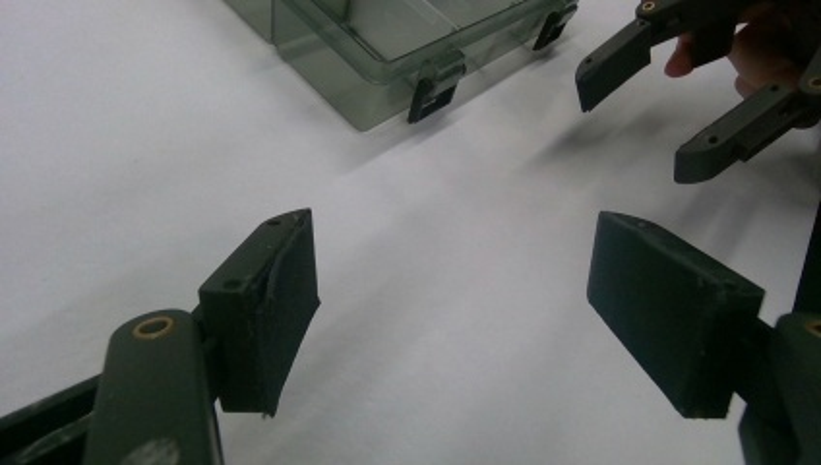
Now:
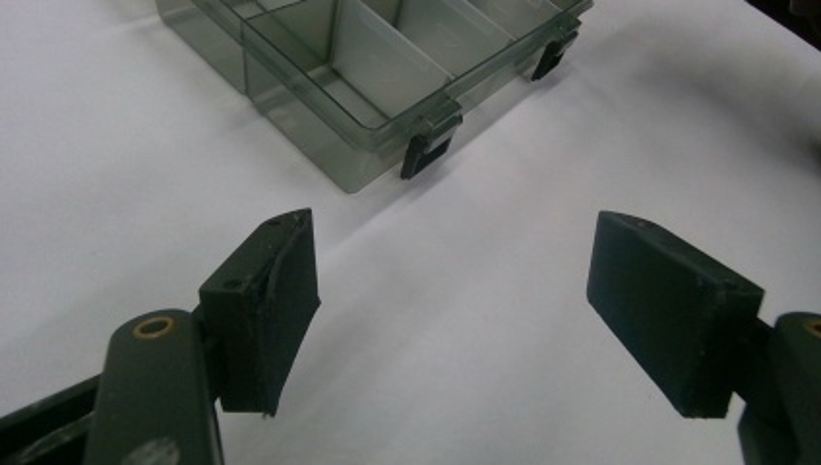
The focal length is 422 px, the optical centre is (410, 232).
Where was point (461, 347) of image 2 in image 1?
[458, 268]
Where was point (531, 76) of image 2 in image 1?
[532, 46]
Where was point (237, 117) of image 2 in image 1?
[262, 61]
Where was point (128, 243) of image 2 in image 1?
[165, 157]
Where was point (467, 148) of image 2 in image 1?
[470, 103]
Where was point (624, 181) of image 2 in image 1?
[616, 144]
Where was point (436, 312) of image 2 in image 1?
[436, 237]
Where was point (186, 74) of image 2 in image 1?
[218, 23]
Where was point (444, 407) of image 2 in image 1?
[440, 315]
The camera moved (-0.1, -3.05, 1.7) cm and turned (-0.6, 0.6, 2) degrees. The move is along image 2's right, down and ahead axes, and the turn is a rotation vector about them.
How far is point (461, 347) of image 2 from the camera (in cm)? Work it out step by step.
Match in image 1: (458, 268)
Lens distortion: small
With the camera's turn undone = (458, 268) rotated by (0.6, -0.6, -2) degrees = (455, 262)
Parallax in y = 262 - 347 = -85 px
Pixels from centre = 262 - 232 = 30 px
Depth = (focal length * move down - pixels from centre * move ahead) / parallax = (422 * (-3.05) - 30 * 1.7) / (-85) = (-1287.1 - 51) / (-85) = -1338.1 / (-85) = 15.7 cm
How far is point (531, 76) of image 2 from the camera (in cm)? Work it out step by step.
Match in image 1: (532, 46)
Lens distortion: small
With the camera's turn undone = (532, 46) rotated by (0.6, -0.6, -2) degrees = (521, 37)
Parallax in y = 37 - 76 = -39 px
Pixels from centre = 37 - 232 = -195 px
Depth = (focal length * move down - pixels from centre * move ahead) / parallax = (422 * (-3.05) - (-195) * 1.7) / (-39) = (-1287.1 - (-331.5)) / (-39) = -955.6 / (-39) = 24.5 cm
